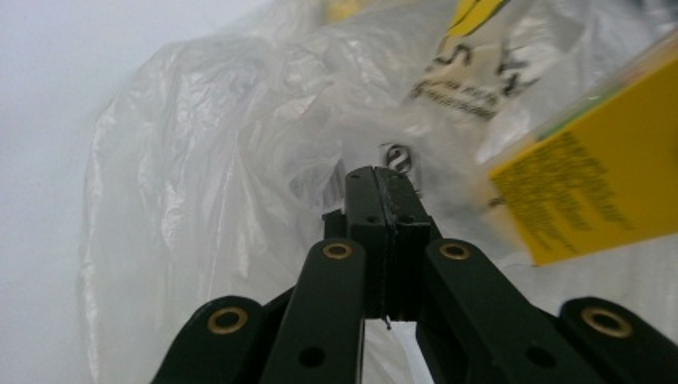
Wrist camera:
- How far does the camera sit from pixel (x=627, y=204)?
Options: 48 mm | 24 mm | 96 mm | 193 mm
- 96 mm
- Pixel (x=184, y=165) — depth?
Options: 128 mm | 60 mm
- 128 mm
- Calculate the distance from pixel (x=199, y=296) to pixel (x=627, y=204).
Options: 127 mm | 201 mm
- 127 mm
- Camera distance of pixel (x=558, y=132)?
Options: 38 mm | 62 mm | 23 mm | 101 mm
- 101 mm
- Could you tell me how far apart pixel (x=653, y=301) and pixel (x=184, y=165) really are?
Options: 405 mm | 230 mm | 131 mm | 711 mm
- 230 mm
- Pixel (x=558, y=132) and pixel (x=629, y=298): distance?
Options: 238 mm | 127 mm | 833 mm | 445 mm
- 127 mm
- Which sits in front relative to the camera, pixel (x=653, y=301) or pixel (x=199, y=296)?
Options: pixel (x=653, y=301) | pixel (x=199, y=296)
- pixel (x=199, y=296)
